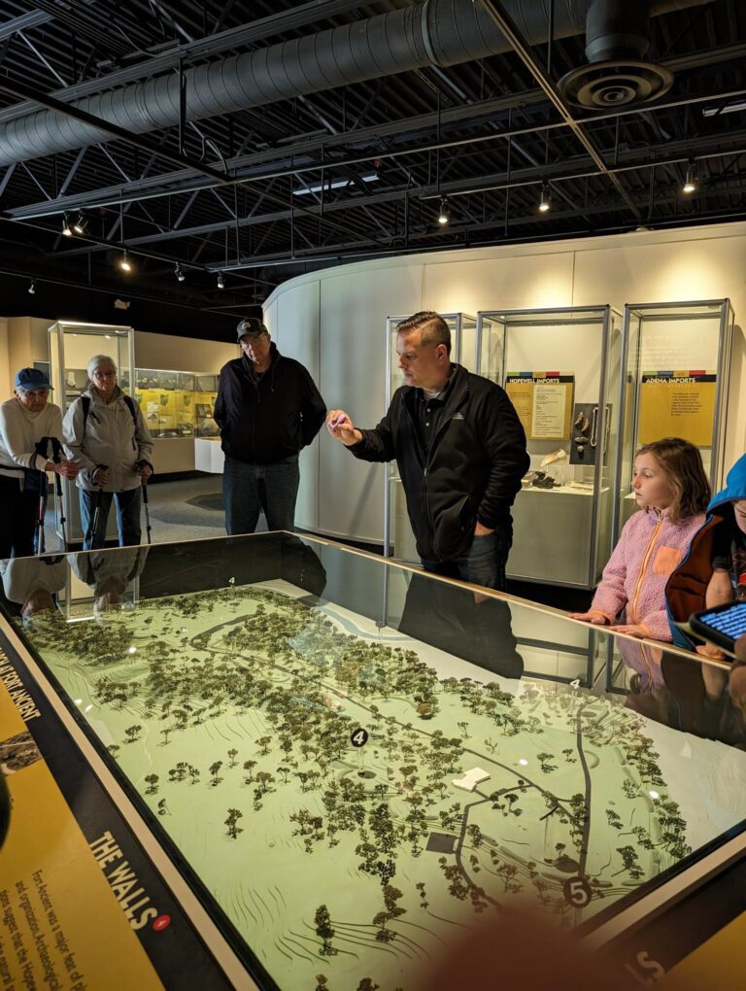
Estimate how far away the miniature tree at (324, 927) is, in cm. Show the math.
Endpoints: (320, 905), (330, 956)
Actual size ≈ 6.5 cm
Size in the image = √((330 − 320)² + (956 − 905)²) = 52 px
Focal length ≈ 670 px
Distance = focal length × actual size ÷ size in the image = 670 × 6.5 ÷ 52 = 83.8 cm
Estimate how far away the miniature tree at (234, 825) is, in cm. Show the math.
Endpoints: (233, 808), (234, 839)
Actual size ≈ 5.1 cm
Size in the image = √((234 − 233)² + (839 − 808)²) = 31 px
Distance = focal length × actual size ÷ size in the image = 670 × 5.1 ÷ 31 = 110.2 cm
